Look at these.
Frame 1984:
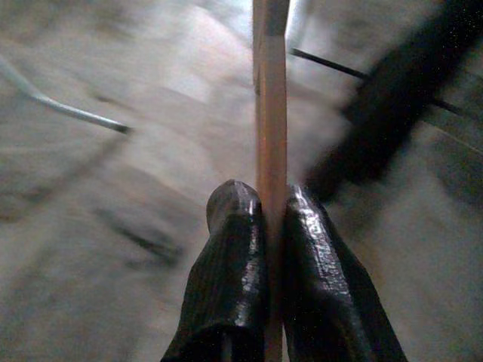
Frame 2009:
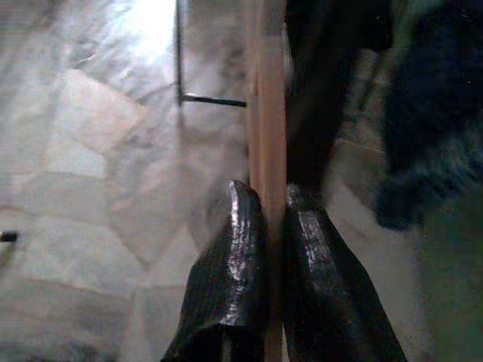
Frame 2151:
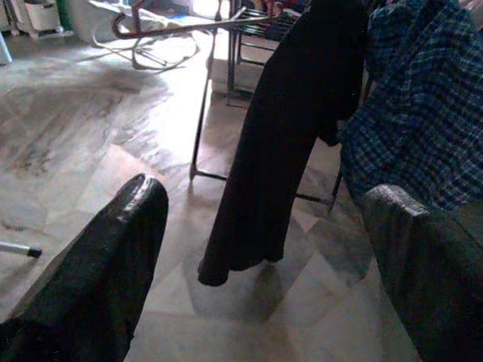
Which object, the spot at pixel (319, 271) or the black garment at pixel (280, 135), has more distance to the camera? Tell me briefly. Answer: The spot at pixel (319, 271) is the farther one.
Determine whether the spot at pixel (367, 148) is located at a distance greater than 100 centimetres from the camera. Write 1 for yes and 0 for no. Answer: 0
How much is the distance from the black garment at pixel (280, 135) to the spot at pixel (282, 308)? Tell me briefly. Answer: Estimated: 54.5 centimetres.
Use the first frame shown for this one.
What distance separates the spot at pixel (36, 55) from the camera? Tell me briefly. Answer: Looks like 94.1 centimetres.
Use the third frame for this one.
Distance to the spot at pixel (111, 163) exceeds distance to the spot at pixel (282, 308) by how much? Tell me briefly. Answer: The spot at pixel (111, 163) is farther by 35.8 centimetres.
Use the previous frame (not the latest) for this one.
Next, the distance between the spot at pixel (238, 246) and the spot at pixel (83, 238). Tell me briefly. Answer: I get 80.8 centimetres.
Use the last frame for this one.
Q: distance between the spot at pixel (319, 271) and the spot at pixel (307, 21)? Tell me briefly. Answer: About 74.7 centimetres apart.
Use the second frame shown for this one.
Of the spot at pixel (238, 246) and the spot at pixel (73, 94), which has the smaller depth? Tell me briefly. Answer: The spot at pixel (238, 246) is the nearer one.
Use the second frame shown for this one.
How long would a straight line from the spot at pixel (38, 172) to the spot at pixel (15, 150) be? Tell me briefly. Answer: 10.0 centimetres
